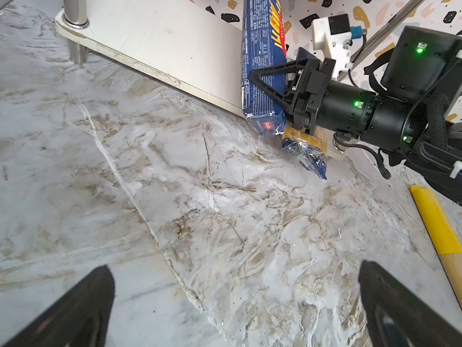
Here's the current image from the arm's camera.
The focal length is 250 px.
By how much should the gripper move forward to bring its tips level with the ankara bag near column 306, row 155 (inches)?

About 10.5 in.

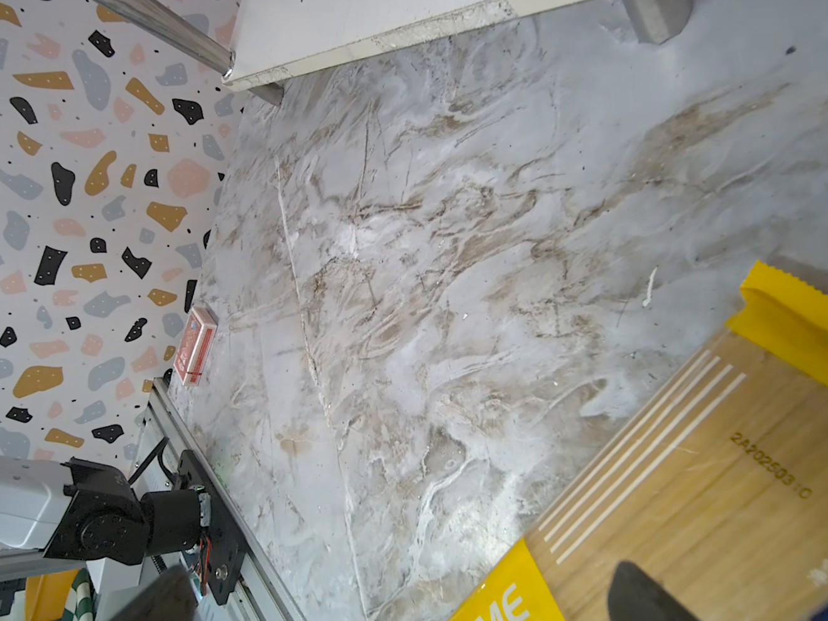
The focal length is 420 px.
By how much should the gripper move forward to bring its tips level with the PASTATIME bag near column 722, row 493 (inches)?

About 2.1 in.

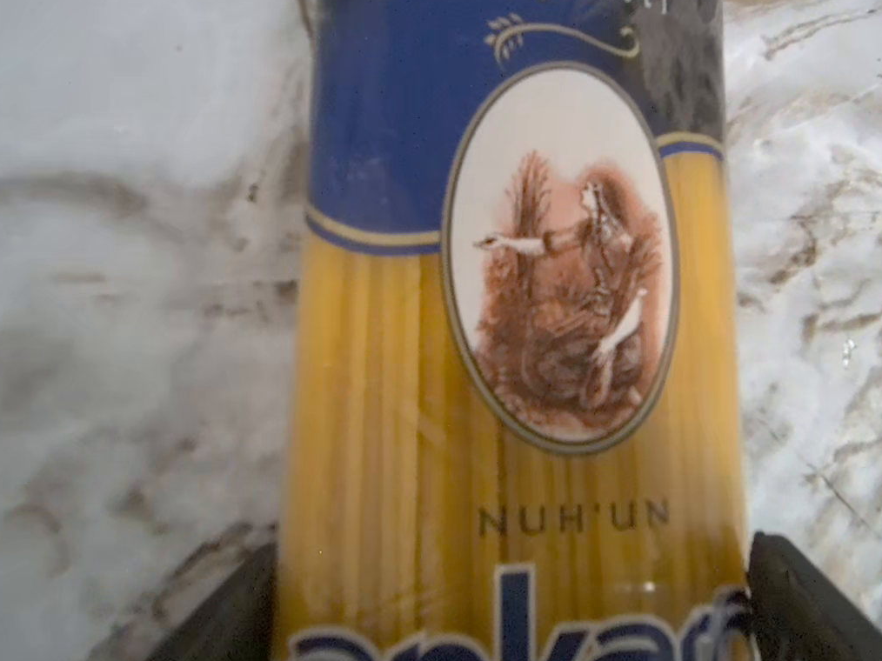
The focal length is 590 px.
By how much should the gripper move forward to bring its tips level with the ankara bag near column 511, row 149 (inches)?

About 1.0 in.

